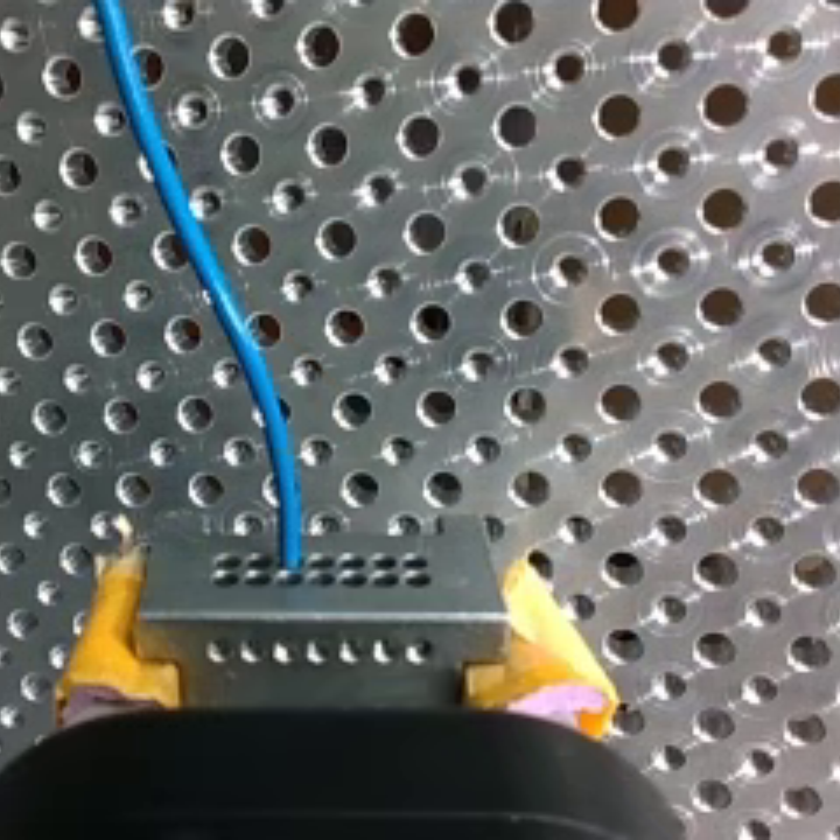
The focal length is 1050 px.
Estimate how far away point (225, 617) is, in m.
0.124
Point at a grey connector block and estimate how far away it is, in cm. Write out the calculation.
Position in the image: (358, 631)
Endpoints: (141, 614), (505, 614)
Apparent span = 505 - 141 = 364 px
Actual span ≈ 4.3 cm
Distance = focal length × actual span / apparent span = 1050 × 4.3 / 364 = 12.4 cm
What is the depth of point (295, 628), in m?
0.124
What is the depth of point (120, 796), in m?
0.081
